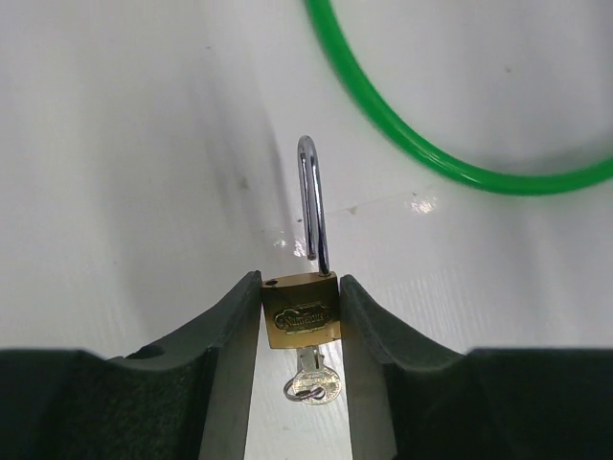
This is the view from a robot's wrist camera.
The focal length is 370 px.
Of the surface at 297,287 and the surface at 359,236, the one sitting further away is the surface at 359,236.
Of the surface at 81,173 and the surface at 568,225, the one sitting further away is the surface at 568,225.
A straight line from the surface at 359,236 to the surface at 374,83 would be 8.5 centimetres long.
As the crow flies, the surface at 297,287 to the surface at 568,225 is 18.6 centimetres.
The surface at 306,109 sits 20.0 centimetres from the camera.
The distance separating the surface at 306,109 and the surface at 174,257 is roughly 10.5 centimetres.
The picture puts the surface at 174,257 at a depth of 19.1 centimetres.
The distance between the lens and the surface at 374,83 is 20.6 centimetres.
